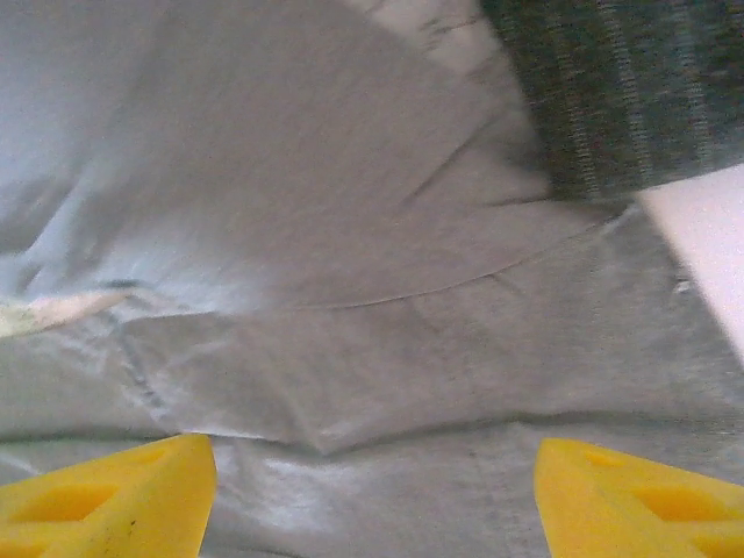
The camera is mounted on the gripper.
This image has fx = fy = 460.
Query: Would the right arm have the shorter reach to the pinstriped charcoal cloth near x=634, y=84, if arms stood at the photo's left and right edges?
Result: yes
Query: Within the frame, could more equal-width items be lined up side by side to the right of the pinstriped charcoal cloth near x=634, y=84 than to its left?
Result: no
